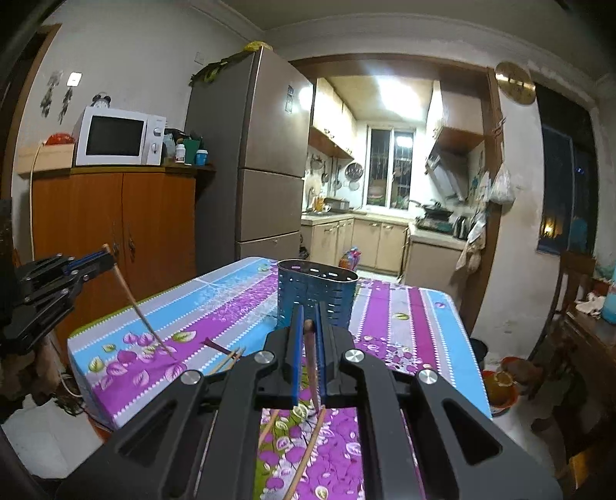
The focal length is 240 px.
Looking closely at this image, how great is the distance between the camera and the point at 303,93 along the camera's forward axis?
1.237 m

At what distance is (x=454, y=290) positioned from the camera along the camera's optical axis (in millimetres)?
1580

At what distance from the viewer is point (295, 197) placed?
143.3 cm

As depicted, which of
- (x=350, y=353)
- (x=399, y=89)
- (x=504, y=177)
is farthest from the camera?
(x=399, y=89)

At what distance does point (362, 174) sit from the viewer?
3.495m

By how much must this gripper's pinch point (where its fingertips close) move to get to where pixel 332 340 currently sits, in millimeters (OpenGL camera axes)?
(8, 1, 38)

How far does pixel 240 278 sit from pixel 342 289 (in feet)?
1.422

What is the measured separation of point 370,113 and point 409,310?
3.329 m

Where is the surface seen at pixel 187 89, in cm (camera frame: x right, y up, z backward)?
(-80.1, 108.8, -111.9)

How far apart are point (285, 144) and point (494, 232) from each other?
1395mm

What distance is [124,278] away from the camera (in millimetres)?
764

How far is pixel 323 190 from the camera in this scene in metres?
3.468

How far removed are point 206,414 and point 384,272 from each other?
3399 mm

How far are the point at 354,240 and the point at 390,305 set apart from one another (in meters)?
2.765

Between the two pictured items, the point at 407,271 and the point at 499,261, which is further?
the point at 407,271

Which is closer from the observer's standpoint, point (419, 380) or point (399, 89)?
point (419, 380)

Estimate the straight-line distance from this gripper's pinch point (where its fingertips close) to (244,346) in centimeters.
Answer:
32.3

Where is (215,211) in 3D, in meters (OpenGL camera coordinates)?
(-0.485, 0.219, -1.137)

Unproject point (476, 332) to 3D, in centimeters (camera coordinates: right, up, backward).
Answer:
(117.0, -55.1, -128.7)

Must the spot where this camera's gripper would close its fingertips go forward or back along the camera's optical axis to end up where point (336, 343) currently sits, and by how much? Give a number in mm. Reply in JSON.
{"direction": "back", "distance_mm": 39}

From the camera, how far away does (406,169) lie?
3.354 meters

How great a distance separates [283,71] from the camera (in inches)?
40.10

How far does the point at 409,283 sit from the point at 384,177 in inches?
92.59

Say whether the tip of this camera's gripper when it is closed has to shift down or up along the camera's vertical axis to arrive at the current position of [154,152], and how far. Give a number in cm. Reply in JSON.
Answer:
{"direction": "up", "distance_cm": 49.0}

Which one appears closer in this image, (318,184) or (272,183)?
(272,183)

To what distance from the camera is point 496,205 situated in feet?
3.694

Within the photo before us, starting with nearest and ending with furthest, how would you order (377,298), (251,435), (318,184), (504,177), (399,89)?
(251,435) → (377,298) → (504,177) → (399,89) → (318,184)
